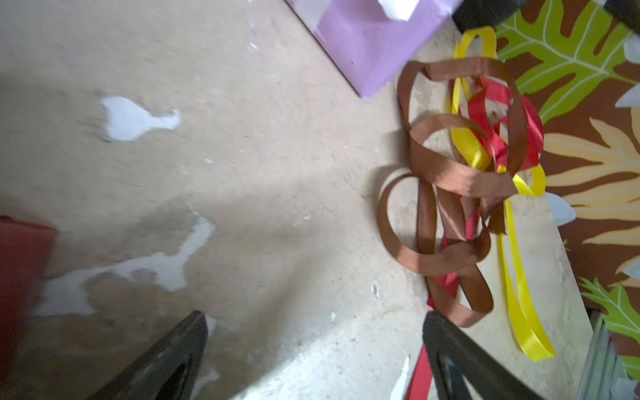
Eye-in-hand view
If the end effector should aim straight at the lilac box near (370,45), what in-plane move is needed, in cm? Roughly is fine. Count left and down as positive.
-4, -11
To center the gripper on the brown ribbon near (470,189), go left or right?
right
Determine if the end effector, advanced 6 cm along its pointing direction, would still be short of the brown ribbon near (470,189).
Yes
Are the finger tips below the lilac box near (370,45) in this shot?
Yes
